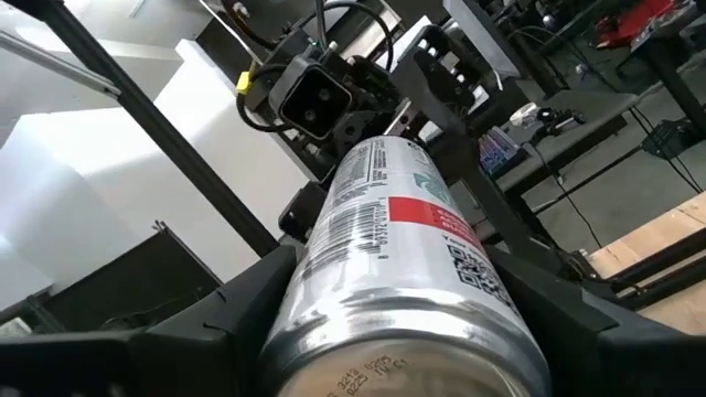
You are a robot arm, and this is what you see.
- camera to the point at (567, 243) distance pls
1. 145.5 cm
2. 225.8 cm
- 2
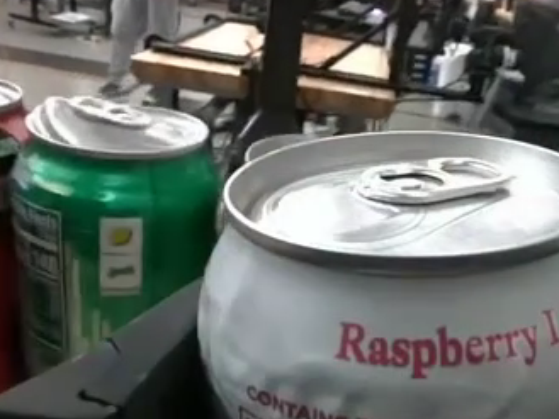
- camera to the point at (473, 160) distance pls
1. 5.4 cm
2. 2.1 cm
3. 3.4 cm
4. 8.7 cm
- 4
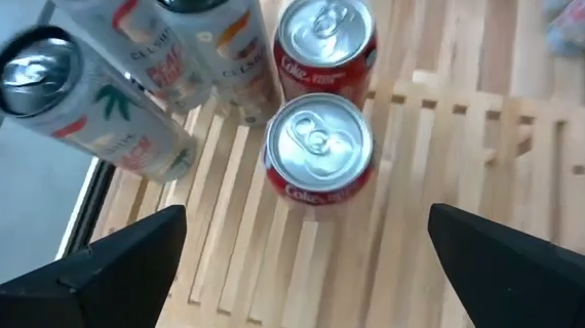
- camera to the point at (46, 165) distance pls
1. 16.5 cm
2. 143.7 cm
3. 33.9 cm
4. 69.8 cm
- 2
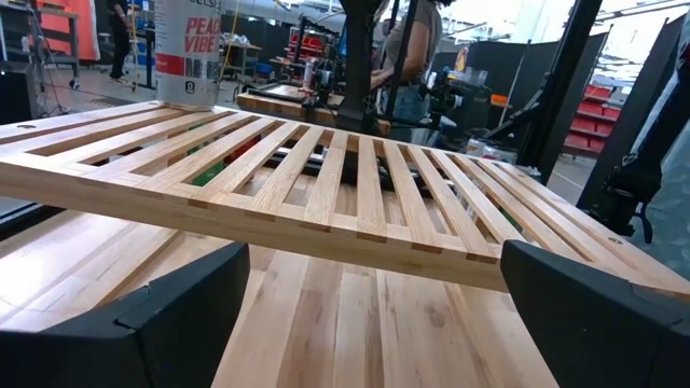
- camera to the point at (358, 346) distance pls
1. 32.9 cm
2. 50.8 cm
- 1
